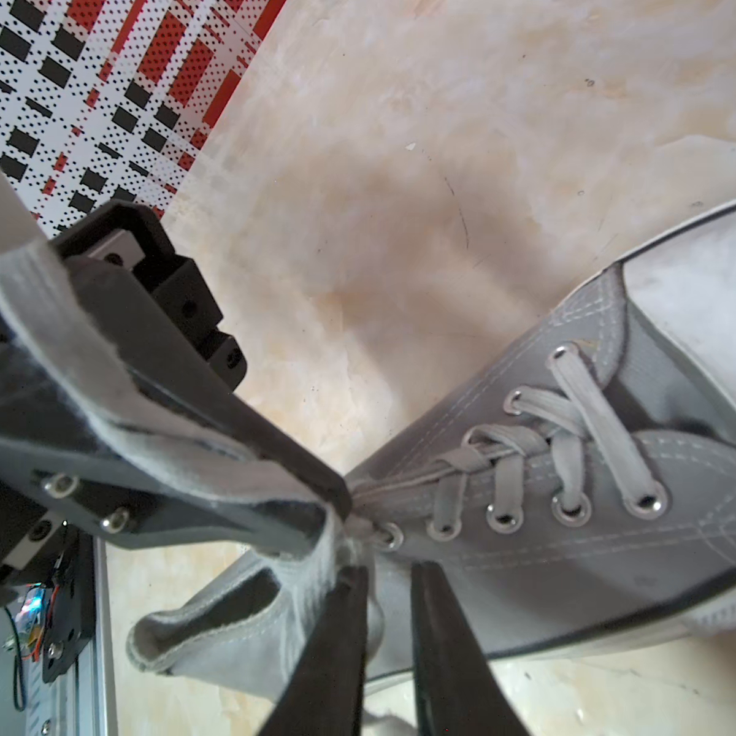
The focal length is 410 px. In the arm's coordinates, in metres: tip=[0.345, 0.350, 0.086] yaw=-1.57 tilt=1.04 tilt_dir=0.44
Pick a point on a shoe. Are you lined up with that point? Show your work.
Shoe: pixel (692, 446)
Where the gripper would land if lowered straight down: (504, 587)
Gap right in the image ≈ 0.065 m
Gap up in the image ≈ 0.029 m
Image right, in the arm's axes = (cos(yaw), sin(yaw)) = (cos(-1.57), sin(-1.57)) = (0.001, -1.000)
Image up, in the arm's axes = (-sin(yaw), cos(yaw)) = (1.000, 0.001)
Move = gap right · image right + gap up · image up = 0.065 · (0.001, -1.000) + 0.029 · (1.000, 0.001) = (0.029, -0.065) m
Goal = tip + move = (0.345, 0.350) + (0.029, -0.065) = (0.374, 0.285) m
Length of the move = √(0.029² + (-0.065)²) = 0.071 m
Lined up (within 0.02 m)? 0.071 ≥ 0.02, so no
